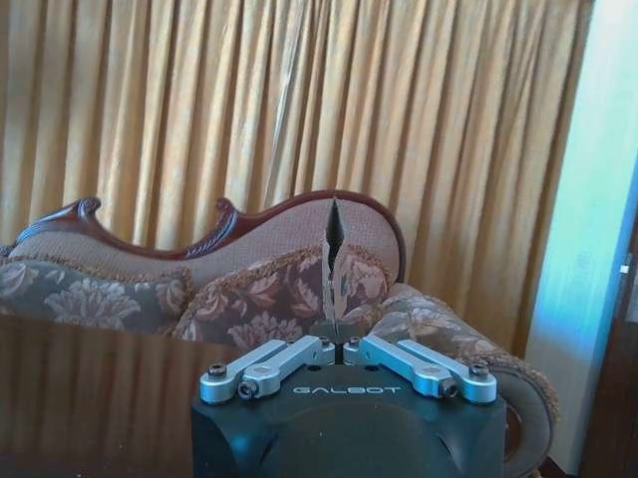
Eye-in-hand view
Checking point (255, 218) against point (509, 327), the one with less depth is point (255, 218).
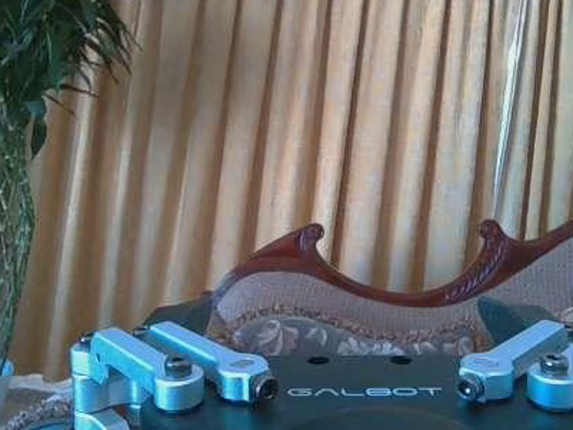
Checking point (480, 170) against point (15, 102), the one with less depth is point (15, 102).
